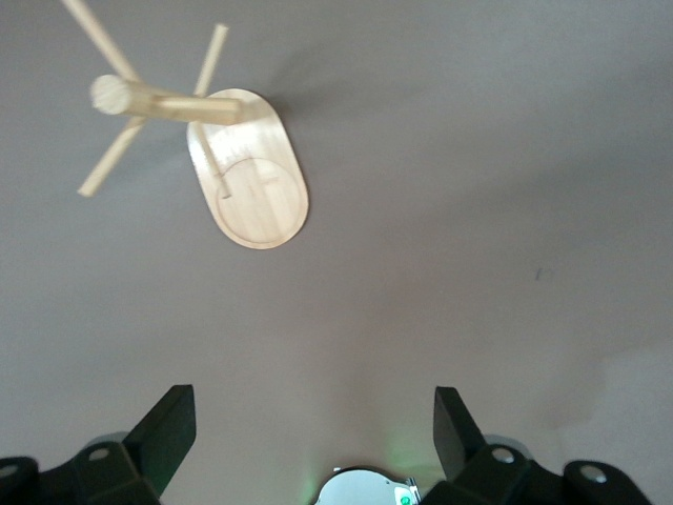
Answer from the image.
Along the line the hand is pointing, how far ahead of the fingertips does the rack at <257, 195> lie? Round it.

About 16 inches.

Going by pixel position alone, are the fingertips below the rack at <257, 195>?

Yes.

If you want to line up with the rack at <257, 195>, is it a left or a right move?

That's left.

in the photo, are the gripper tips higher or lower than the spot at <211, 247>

In the photo, the gripper tips appear lower than the spot at <211, 247>.

